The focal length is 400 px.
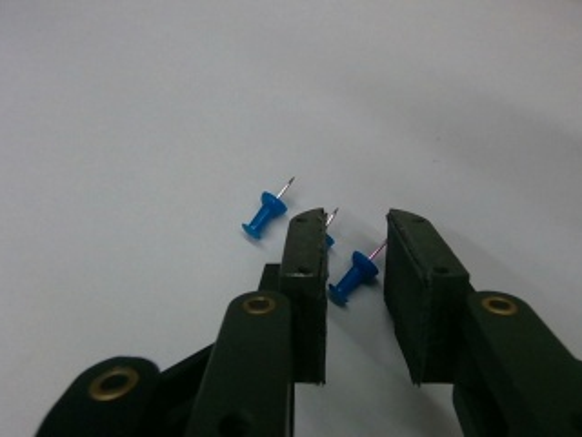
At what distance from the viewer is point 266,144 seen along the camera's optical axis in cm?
13.8

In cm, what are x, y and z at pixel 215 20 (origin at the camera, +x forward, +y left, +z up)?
(17.6, 3.3, 8.7)

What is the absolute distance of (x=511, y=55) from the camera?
0.478 feet

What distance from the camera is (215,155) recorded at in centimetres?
13.9

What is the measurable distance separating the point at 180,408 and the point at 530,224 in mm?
105

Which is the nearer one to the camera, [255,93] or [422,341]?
[422,341]

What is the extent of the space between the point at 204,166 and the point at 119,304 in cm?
5.1

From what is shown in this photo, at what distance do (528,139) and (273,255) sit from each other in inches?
3.66

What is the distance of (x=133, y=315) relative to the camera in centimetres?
11.4

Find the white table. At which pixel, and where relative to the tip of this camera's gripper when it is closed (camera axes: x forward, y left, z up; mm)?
[120, 110], offset (43, 82, 48)

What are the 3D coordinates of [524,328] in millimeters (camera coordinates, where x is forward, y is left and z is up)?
(58, -36, -17)

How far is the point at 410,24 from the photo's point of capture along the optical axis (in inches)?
6.33

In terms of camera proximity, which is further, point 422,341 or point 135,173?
point 135,173

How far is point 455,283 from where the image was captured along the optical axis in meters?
0.067

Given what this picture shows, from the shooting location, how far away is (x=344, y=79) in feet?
0.490

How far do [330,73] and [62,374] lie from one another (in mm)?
130

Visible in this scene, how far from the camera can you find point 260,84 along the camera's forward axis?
15.3 cm

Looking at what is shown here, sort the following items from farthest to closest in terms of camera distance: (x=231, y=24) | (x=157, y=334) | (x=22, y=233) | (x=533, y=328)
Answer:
(x=231, y=24) > (x=22, y=233) > (x=157, y=334) > (x=533, y=328)
